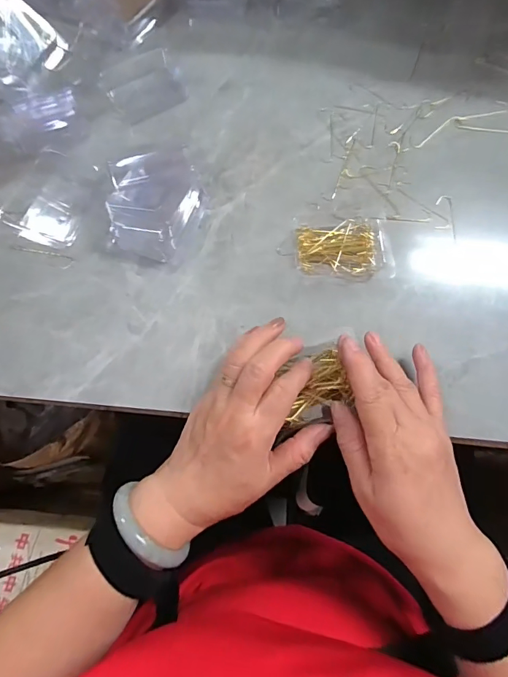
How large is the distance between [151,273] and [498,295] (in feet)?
1.014

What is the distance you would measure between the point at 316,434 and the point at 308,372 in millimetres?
44

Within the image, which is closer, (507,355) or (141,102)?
(507,355)

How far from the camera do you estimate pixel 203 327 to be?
1.154ft

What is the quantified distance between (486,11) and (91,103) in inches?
18.21

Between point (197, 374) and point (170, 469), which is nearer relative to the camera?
point (170, 469)

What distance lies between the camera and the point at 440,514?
0.264 metres

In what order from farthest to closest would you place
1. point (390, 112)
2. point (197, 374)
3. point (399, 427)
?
1. point (390, 112)
2. point (197, 374)
3. point (399, 427)

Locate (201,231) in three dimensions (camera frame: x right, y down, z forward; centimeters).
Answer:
(-4.8, -10.0, 37.0)

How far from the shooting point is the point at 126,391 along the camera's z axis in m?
0.346

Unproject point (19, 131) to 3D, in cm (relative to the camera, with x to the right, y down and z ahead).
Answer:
(-21.9, -19.5, 37.7)

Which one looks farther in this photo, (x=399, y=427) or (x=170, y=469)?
(x=170, y=469)

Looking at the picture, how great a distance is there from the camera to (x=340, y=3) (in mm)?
415

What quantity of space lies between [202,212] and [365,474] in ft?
0.859

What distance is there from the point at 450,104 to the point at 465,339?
0.258 metres

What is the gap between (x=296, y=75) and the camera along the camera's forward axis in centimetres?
40.6

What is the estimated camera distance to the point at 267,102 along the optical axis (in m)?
0.402

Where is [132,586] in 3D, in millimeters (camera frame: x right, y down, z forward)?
(-81, 166, 302)

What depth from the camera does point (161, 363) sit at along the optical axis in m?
0.347

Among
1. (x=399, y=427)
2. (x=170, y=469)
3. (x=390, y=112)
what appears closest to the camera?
(x=399, y=427)

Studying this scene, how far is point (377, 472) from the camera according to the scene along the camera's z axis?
0.268 meters

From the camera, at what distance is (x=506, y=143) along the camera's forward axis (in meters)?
0.375

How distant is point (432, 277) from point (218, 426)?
0.223 meters
